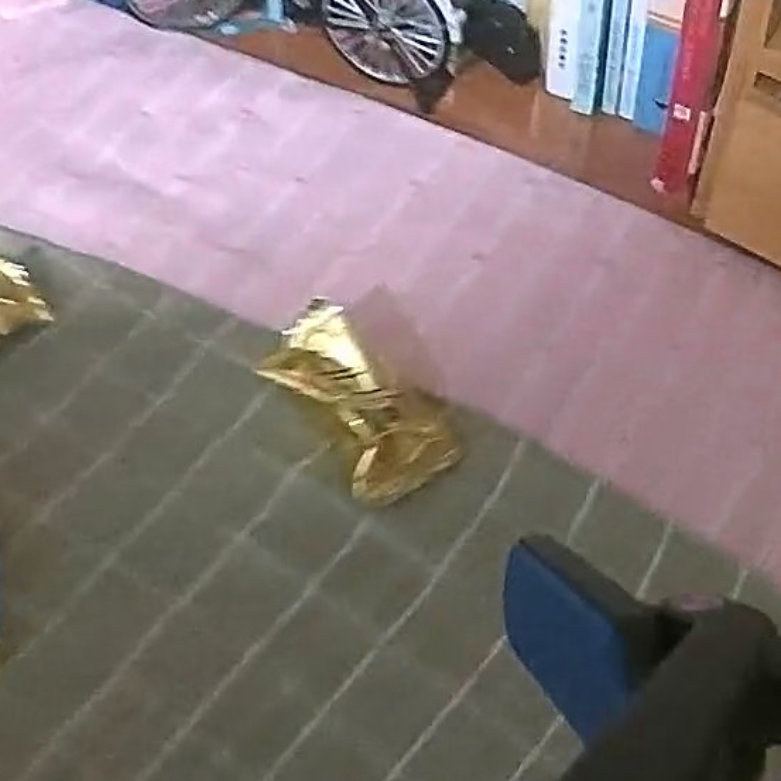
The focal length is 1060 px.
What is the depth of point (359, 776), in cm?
28.9
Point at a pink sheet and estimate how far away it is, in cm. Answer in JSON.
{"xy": [733, 396], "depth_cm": 35.8}
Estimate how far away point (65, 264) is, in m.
0.429
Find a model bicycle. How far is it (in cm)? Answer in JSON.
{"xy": [387, 20], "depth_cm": 46.7}
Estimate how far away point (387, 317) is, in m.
0.399
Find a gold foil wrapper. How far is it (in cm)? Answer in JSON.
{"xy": [396, 428], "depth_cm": 35.0}
